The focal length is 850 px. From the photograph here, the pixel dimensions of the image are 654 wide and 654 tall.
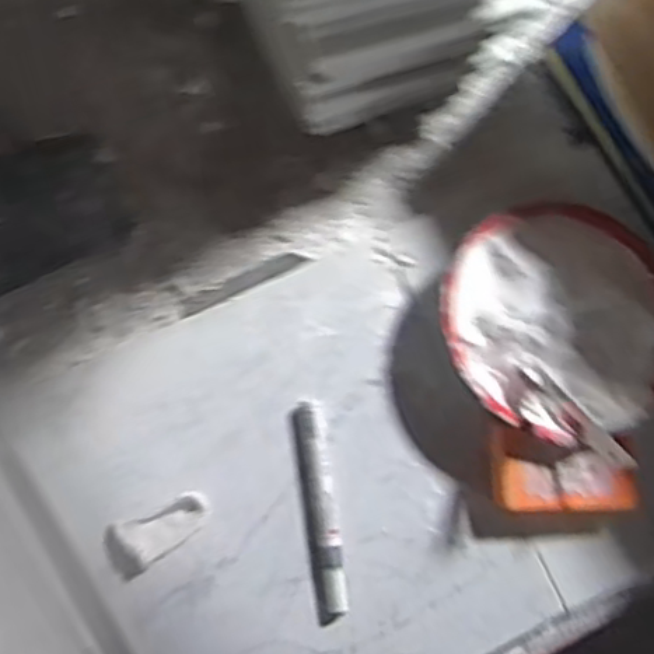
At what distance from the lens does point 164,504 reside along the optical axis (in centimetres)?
59.2

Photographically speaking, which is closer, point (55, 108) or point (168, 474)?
point (168, 474)

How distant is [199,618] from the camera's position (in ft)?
1.91

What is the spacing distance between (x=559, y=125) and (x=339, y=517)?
0.36 meters

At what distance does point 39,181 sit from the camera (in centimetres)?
63.0

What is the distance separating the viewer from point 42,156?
0.64m

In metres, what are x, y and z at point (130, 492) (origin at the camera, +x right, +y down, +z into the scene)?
(-0.138, 0.116, 0.591)

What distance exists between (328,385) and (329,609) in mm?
155

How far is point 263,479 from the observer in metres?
0.60

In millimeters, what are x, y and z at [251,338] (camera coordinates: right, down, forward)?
(-57, 8, 627)

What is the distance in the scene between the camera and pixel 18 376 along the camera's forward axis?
0.59 meters

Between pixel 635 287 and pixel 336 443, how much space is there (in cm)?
23.4

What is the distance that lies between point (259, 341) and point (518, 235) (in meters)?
0.20

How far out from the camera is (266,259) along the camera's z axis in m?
0.65

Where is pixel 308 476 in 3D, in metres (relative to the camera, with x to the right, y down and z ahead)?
(-0.014, 0.106, 0.614)

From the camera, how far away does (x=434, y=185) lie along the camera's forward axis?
2.187ft

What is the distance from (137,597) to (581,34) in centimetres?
51.4

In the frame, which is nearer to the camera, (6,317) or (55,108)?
(6,317)

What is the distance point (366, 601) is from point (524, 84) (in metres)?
0.43

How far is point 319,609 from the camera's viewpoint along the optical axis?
0.60 m
